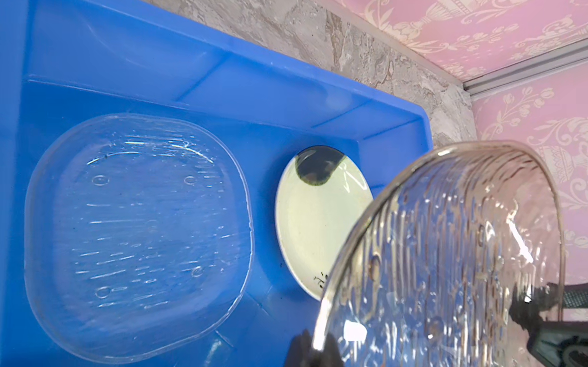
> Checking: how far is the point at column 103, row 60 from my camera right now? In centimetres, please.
20.3
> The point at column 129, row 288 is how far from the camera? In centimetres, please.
23.5
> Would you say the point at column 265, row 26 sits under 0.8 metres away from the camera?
Yes
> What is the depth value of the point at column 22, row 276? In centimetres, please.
20.2
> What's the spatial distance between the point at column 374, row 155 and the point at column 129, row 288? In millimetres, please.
290
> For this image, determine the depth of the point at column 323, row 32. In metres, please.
0.430
